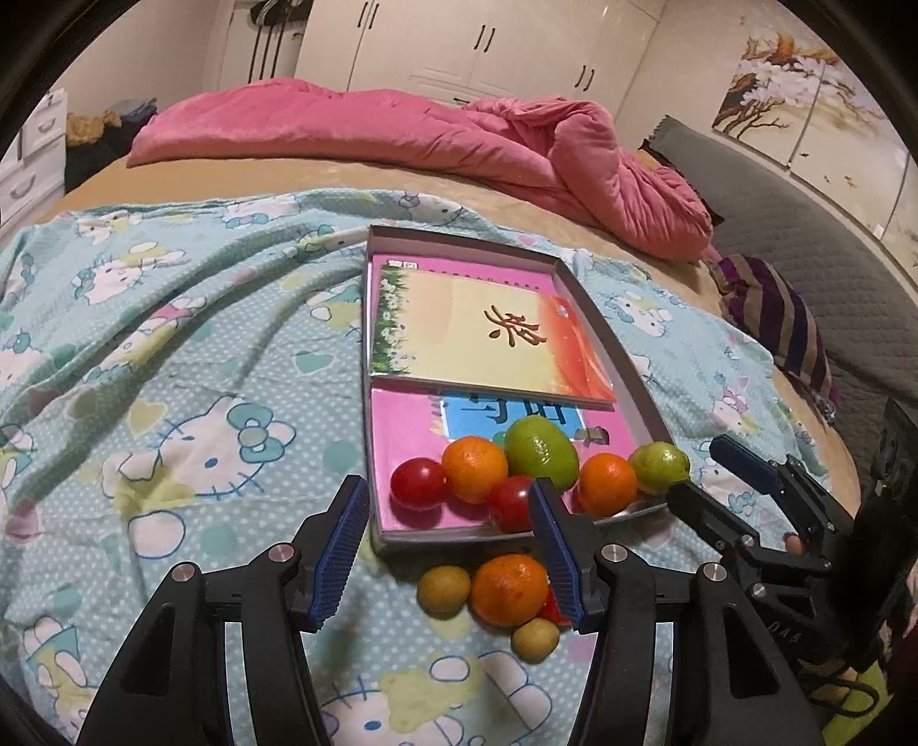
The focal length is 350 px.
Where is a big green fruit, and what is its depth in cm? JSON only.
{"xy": [543, 454], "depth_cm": 19.0}
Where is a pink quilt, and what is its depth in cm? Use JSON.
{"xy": [402, 132], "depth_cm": 54.3}
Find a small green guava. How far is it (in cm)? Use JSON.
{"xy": [660, 466], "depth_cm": 20.8}
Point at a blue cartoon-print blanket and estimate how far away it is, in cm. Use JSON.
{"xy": [201, 373], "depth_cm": 19.1}
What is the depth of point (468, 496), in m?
0.182
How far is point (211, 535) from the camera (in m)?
0.131
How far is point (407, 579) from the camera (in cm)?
16.1
